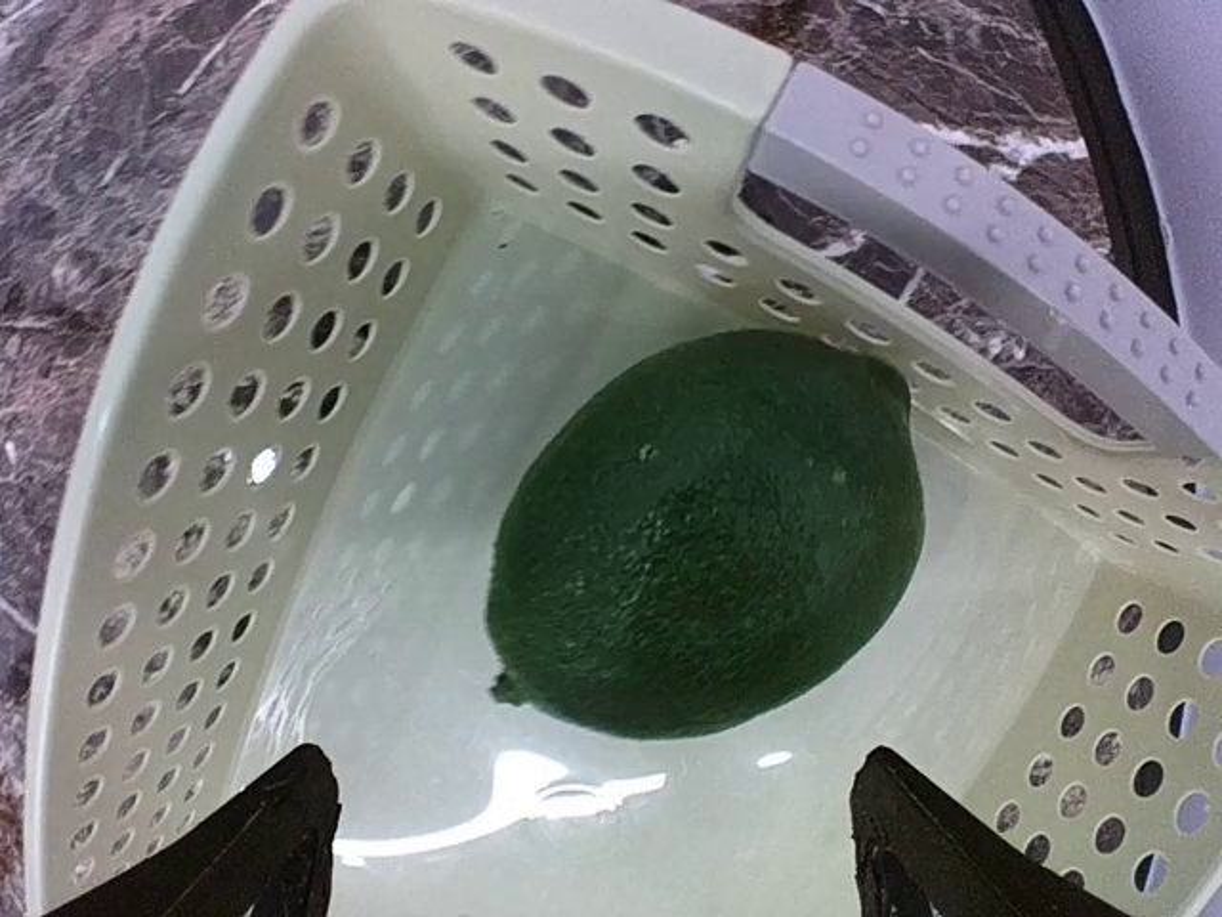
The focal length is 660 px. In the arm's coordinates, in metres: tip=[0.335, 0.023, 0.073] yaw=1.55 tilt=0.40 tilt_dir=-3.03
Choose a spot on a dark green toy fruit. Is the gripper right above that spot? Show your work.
Dark green toy fruit: pixel (711, 539)
Where the gripper would land: (610, 662)
Gap right in the image ≈ 0.018 m
Gap up in the image ≈ 0.038 m
Image right, in the arm's axes = (cos(yaw), sin(yaw)) = (cos(1.55), sin(1.55)) = (0.021, 1.000)
Image up, in the arm's axes = (-sin(yaw), cos(yaw)) = (-1.000, 0.021)
Move = gap right * image right + gap up * image up = 0.018 * (0.021, 1.000) + 0.038 * (-1.000, 0.021) = (-0.038, 0.019) m
Target = tip + move = (0.335, 0.023) + (-0.038, 0.019) = (0.297, 0.042) m
Length of the move = sqrt((-0.038)^2 + 0.019^2) = 0.042 m
Lined up (within 0.02 m)? 0.042 >= 0.02, so no
